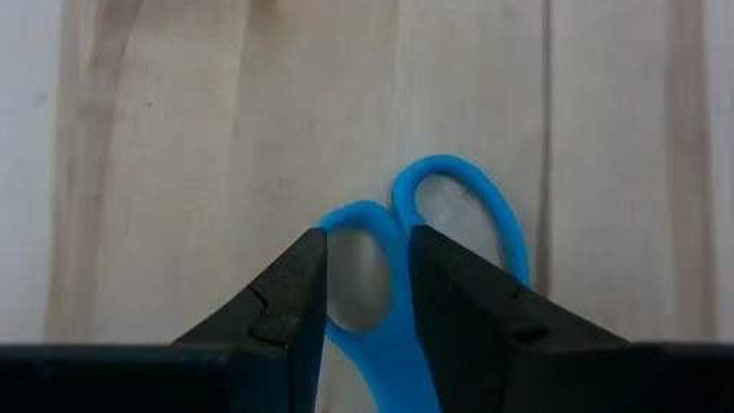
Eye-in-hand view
The scissors seen at <367, 329> is how far from the camera? Give it in inches. A rough figure will do.
Answer:
Around 4 inches
For the hand to aim right at the scissors seen at <367, 329>, up or down according to its camera?
Answer:
Down
